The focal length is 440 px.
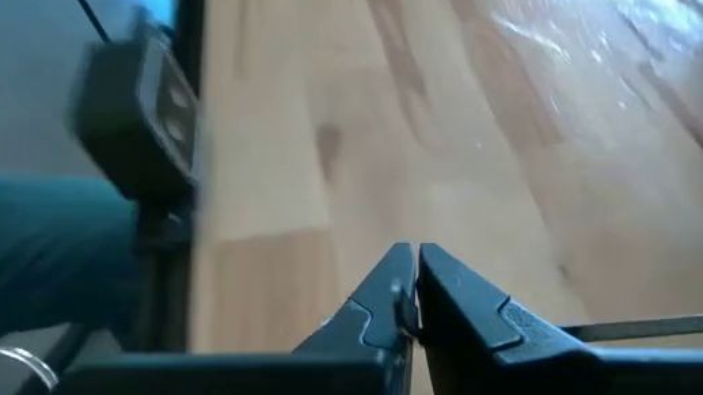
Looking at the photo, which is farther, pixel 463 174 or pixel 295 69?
pixel 295 69

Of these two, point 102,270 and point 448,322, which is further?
point 102,270

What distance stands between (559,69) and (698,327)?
0.140 meters

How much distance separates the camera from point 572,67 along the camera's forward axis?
0.230 meters

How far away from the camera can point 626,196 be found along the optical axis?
18.2cm

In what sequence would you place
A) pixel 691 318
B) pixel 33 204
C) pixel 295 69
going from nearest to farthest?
1. pixel 691 318
2. pixel 295 69
3. pixel 33 204

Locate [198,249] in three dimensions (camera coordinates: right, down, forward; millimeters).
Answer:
(-59, 20, 176)

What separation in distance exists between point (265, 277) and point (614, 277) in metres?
0.133

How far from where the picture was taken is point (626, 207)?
17.9 centimetres

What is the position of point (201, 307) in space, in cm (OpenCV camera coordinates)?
(-5.4, 4.0, 16.2)

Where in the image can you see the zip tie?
[595, 331]

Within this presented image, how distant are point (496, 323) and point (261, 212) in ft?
0.440

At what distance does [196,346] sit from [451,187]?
11.6 cm

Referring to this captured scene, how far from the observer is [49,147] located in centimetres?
126.6

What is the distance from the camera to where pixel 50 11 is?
1.645 meters

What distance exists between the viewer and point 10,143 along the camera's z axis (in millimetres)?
1280

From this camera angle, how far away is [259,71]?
235 mm

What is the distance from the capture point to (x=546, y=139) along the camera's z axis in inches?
7.96
